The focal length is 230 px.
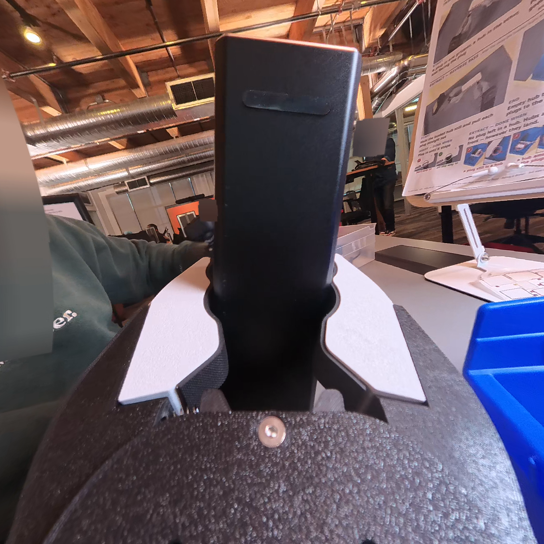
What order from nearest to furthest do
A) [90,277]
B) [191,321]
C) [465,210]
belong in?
[191,321] → [90,277] → [465,210]

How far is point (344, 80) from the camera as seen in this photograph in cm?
7.1

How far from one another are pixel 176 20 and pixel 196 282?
14.138 ft

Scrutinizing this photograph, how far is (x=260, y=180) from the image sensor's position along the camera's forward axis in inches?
3.07

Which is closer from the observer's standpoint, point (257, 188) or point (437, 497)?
point (437, 497)

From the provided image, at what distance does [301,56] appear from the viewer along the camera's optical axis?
0.07m

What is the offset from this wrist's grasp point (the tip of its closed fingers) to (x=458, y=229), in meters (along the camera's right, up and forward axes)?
(2.774, 0.626, 3.248)

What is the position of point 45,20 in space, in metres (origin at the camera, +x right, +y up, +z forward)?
(-2.449, 2.713, 2.465)

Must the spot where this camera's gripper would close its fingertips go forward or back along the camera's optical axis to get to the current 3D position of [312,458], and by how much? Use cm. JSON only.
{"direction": "back", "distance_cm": 9.9}

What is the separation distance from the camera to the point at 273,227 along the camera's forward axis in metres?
0.08

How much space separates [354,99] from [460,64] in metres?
0.49

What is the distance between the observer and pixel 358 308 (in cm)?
8.8

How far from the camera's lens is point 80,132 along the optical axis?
3.24 meters

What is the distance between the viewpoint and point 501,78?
315mm

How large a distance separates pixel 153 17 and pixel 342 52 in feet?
13.49

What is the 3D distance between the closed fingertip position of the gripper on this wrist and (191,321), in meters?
0.07

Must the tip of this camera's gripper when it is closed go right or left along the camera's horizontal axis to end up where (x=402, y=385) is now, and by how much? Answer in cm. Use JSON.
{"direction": "right", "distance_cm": 3.6}

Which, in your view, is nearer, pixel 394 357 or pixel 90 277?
pixel 394 357

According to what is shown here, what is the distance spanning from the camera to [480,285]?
0.37 metres

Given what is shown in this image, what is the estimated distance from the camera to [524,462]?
0.13 meters

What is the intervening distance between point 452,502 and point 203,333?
0.07 meters

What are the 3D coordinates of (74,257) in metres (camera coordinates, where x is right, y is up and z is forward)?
(-0.305, 0.023, 0.352)

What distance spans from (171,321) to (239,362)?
1.39 inches

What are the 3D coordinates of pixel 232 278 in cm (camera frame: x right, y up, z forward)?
(-1.5, -0.3, 8.8)

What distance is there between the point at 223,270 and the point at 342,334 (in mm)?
49

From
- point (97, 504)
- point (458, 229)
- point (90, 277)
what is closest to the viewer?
point (97, 504)

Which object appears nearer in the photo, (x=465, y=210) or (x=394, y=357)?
(x=394, y=357)
